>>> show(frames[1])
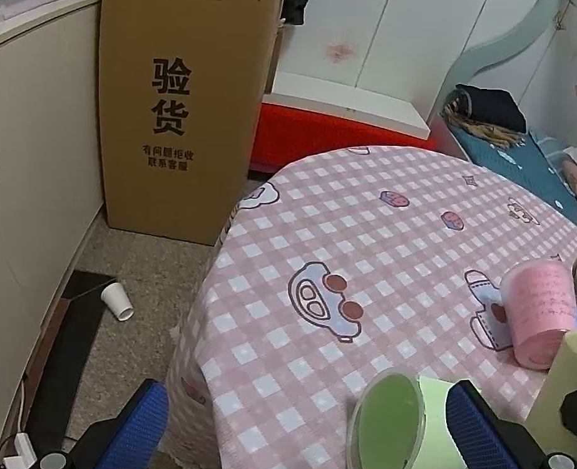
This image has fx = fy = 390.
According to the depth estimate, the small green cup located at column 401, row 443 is 15.0 centimetres from the camera.
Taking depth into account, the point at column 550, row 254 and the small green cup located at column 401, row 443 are 36.1 centimetres apart.
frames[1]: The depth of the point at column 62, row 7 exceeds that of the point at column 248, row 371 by 42.0 centimetres.
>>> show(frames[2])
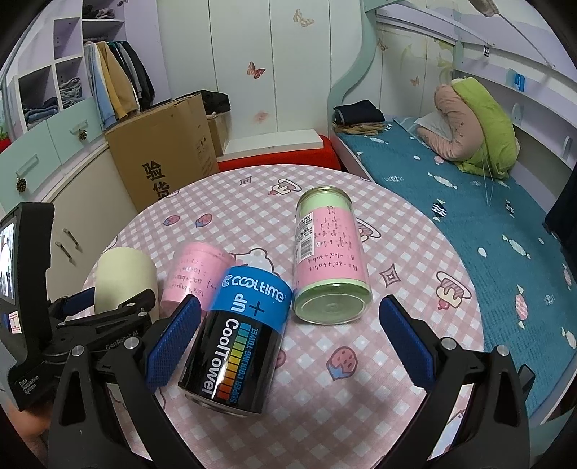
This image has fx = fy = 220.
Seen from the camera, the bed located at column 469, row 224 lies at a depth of 66.0 centimetres.
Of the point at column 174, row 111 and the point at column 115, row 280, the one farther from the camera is the point at column 174, row 111.
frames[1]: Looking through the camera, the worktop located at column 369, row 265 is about 30.1 centimetres away.
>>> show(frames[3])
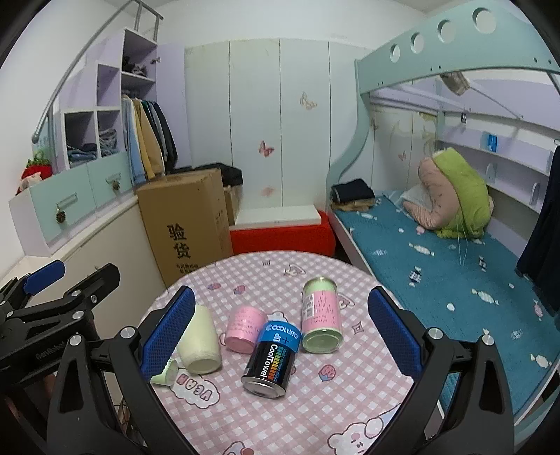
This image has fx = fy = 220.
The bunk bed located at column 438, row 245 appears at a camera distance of 107.1 centimetres.
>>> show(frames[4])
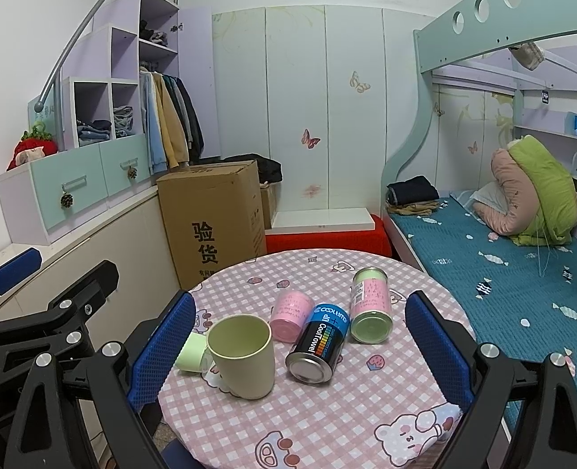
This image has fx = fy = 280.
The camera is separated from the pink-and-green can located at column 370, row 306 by 39.7 centimetres.
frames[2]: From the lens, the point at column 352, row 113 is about 124.2 centimetres away.
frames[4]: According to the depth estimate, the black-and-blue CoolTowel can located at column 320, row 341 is 34.5 centimetres from the camera.
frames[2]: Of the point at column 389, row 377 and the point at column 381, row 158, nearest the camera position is the point at column 389, row 377.
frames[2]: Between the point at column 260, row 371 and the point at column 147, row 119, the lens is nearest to the point at column 260, row 371.
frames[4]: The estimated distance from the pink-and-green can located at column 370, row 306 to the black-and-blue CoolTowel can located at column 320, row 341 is 10.2 centimetres.
